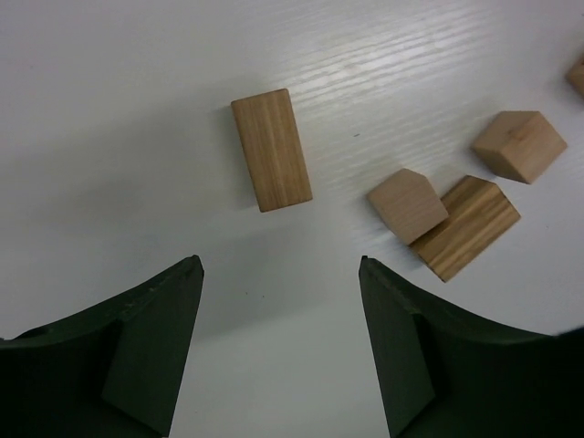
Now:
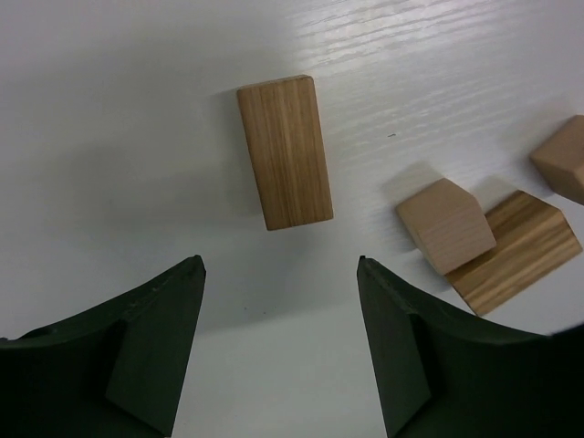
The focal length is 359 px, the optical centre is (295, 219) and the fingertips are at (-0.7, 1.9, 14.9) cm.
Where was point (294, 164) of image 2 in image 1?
[278, 156]
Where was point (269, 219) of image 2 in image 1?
[261, 202]
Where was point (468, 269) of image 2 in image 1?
[428, 238]
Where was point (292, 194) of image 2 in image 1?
[279, 180]
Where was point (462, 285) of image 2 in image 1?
[425, 253]
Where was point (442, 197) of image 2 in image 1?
[401, 181]
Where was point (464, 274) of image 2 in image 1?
[425, 243]
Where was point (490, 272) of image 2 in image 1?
[447, 240]
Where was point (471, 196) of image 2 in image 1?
[423, 177]
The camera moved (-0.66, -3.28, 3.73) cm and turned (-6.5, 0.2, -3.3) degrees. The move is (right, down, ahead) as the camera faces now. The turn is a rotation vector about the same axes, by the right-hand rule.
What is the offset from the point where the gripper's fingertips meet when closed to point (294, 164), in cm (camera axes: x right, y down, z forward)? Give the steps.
In image 1: (278, 156)
Lens distortion: small
Corrected for the turn = (278, 156) rotated by (6.5, -0.2, 3.3) degrees = (281, 112)
Shift in y = 112 - 164 = -52 px
Pixels from centre = 112 - 219 = -107 px
Depth = (focal length × move down - pixels from centre × move ahead) / shift = (359 × (-3.28) - (-107) × 3.73) / (-52) = (-1177.52 - (-399.11)) / (-52) = -778.41 / (-52) = 15.0 cm
Right of the camera = (x - centre x) × depth / focal length = (294 - 295) × 15.0 / 359 = 0.0 cm
Down from the camera = (y - centre y) × depth / focal length = (164 - 219) × 15.0 / 359 = -2.3 cm
From the fingertips = (right, down, depth) - fingertips = (0.0, -2.3, 15.0) - (-0.7, 1.9, 14.9) = (0.7, -4.2, 0.1) cm
Between the fingers? no
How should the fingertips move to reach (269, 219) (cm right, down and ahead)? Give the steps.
In image 1: (261, 202)
Lens distortion: small
Corrected for the turn = (261, 202) rotated by (6.5, -0.2, 3.3) degrees = (262, 159)
Shift in y = 159 - 219 = -60 px
Pixels from centre = 159 - 219 = -60 px
Depth = (focal length × move down - pixels from centre × move ahead) / shift = (359 × (-3.28) - (-60) × 3.73) / (-60) = (-1177.52 - (-223.8)) / (-60) = -953.72 / (-60) = 15.9 cm
Right of the camera = (x - centre x) × depth / focal length = (269 - 295) × 15.9 / 359 = -1.2 cm
Down from the camera = (y - centre y) × depth / focal length = (219 - 219) × 15.9 / 359 = 0.0 cm
From the fingertips = (right, down, depth) - fingertips = (-1.2, 0.0, 15.9) - (-0.7, 1.9, 14.9) = (-0.5, -1.9, 1.0) cm
Between the fingers? no
